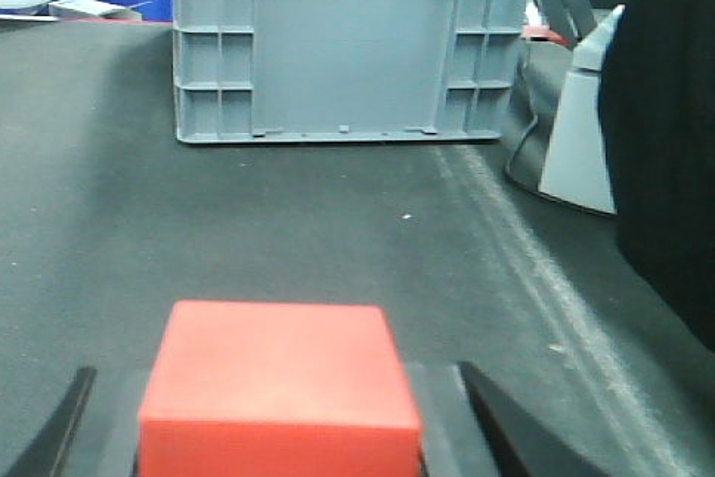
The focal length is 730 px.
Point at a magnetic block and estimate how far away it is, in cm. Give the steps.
Pixel: (281, 454)
Edge pixels: (141, 447), (418, 447)
Size in pixels = 418 - 141 = 277 px
Physical size ≈ 3.5 cm
Distance = focal length * physical size / size in pixels = 730 * 3.5 / 277 = 9.2 cm
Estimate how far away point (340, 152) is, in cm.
83.2
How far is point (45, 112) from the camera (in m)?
0.912
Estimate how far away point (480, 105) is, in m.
0.846
